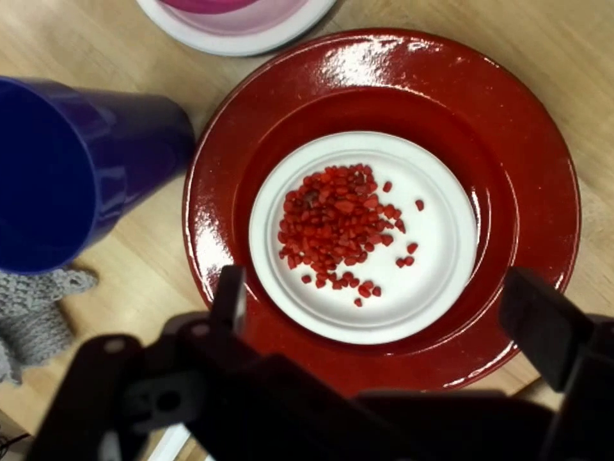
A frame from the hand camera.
Query: Along the viewing direction, how far away is point x=86, y=301? Measure in cm. No need to be exact. Number only.
Result: 39
Query: Determine whether the cup seen at x=48, y=173 is located at a distance greater than 50 cm from the camera.
Result: No
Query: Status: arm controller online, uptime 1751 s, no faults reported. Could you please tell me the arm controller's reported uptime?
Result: The arm controller's reported uptime is 1751 s.
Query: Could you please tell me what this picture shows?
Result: A robot's gripper is above a wooden table with small red pieces on a white dish inside a larger red plate, next to a blue cup and some grey knitted fabric.
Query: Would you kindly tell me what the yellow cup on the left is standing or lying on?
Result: The cup is blue; it's on a wooden table.
